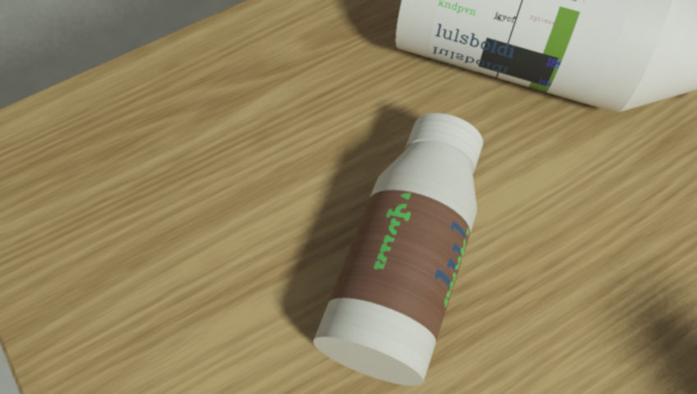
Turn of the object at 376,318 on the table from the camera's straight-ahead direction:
19°
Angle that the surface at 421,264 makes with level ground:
21°
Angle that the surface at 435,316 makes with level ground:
58°
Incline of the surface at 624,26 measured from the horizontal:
39°
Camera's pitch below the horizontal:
63°
